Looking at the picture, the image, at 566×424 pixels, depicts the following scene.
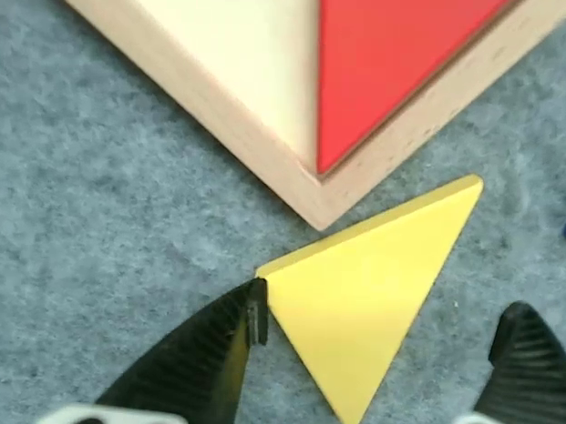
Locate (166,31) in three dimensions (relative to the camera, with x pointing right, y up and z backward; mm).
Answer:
(-28, 43, -100)

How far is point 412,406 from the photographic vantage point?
0.145 metres

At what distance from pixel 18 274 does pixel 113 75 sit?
70mm

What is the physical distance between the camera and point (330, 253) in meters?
0.110

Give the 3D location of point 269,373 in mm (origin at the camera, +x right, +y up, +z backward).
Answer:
(-5, -56, -142)

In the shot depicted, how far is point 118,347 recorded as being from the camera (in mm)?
140

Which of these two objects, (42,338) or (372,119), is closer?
(372,119)

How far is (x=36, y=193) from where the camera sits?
0.120 meters

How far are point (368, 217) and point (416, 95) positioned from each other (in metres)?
0.037

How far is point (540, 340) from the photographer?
0.093 m

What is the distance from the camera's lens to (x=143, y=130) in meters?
0.113

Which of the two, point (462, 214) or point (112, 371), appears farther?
point (112, 371)

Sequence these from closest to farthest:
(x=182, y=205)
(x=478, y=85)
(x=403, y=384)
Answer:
(x=478, y=85) < (x=182, y=205) < (x=403, y=384)

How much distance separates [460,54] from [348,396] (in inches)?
4.02

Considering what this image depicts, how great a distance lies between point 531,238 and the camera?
11.9 cm

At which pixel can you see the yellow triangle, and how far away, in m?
(375, 308), 0.114 m

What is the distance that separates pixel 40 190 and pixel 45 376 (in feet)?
0.228

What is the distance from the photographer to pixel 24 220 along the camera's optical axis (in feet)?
0.405
